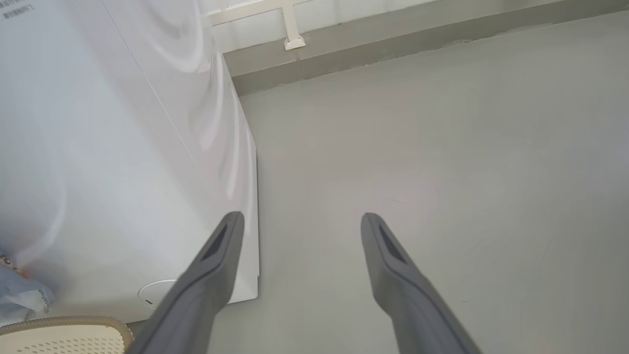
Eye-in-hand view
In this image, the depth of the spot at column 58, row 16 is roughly 18.3 cm.
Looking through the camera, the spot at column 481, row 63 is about 96.3 cm away.
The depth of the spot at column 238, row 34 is 116.6 cm.
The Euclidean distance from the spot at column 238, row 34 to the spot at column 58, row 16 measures 108.9 cm.
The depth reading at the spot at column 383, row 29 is 109.4 cm.
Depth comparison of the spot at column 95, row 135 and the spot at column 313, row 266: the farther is the spot at column 313, row 266.
